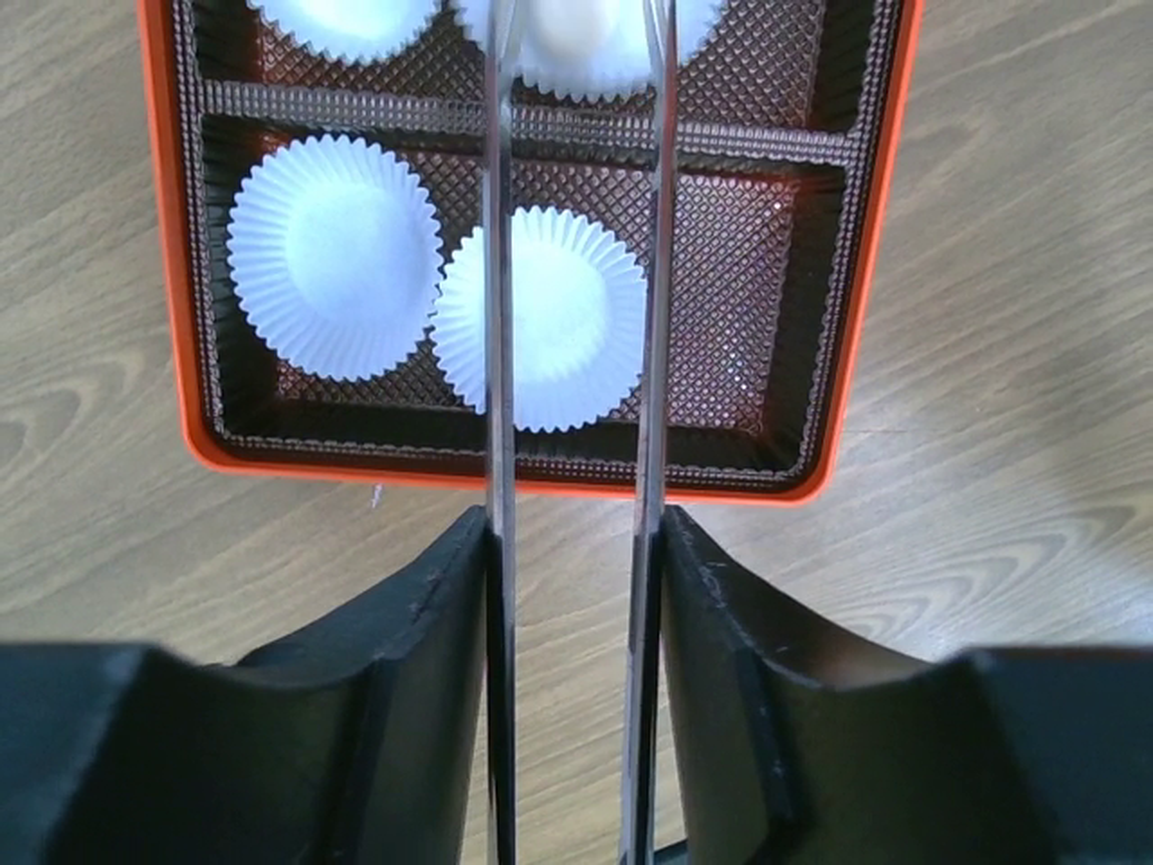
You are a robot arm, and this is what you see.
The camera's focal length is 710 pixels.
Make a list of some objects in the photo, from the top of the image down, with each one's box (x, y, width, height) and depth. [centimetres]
- white paper cupcake liner: [452, 0, 274, 99], 20.8 cm
- white paper cupcake liner: [227, 135, 216, 245], 21.9 cm
- white paper cupcake liner: [432, 207, 215, 224], 22.7 cm

